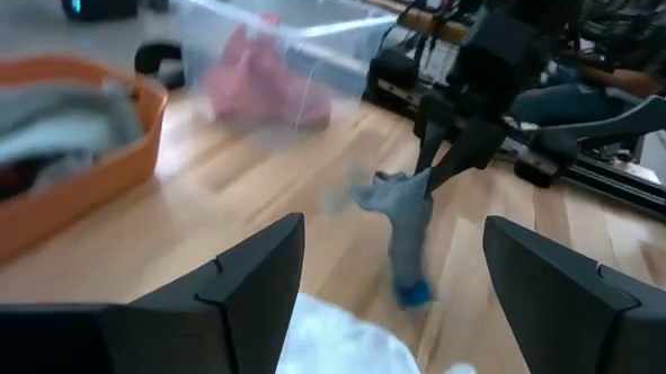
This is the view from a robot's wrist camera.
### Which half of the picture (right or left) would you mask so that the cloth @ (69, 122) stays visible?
right

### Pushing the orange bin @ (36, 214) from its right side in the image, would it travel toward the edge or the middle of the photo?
the edge

